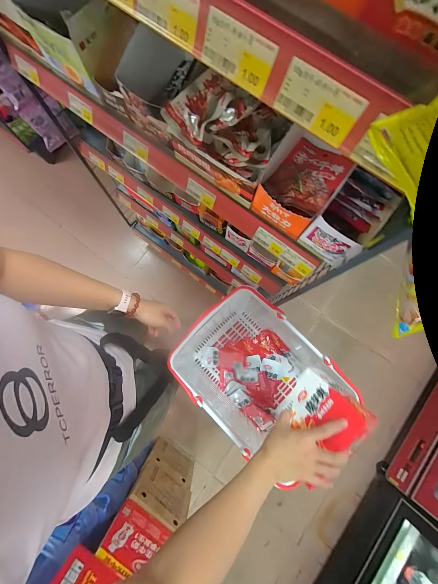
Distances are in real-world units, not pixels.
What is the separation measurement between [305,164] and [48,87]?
53.2 cm

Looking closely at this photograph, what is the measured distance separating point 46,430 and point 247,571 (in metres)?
1.592

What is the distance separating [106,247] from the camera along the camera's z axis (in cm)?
148.8

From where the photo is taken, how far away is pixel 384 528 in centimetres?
109.2

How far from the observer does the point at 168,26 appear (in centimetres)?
19.4

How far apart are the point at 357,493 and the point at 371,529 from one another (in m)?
0.137

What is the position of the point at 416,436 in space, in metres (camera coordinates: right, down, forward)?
(0.978, 0.714, 1.174)

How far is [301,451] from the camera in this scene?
1.283 feet

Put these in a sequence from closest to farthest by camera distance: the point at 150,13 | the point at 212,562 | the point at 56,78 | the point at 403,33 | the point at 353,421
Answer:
the point at 403,33
the point at 150,13
the point at 212,562
the point at 353,421
the point at 56,78

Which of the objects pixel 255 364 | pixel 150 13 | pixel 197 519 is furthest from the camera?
pixel 255 364

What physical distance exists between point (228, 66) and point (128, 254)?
1.354m

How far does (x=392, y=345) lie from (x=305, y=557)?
3.844ft

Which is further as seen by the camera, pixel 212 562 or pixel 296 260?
pixel 296 260

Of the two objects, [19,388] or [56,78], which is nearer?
[19,388]

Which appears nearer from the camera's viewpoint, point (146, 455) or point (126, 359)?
point (126, 359)

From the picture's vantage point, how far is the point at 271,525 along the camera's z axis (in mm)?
1175

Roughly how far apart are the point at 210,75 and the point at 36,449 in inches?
17.83

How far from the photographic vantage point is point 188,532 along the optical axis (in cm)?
31.3

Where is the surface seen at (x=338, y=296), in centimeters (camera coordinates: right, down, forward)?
(67.9, 2.8, 135.6)

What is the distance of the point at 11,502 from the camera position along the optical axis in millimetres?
162

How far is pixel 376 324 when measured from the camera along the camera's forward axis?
51.15 inches

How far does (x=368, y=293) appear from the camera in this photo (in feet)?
4.192

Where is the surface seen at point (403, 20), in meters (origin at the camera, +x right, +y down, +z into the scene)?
(0.108, -0.158, 0.138)
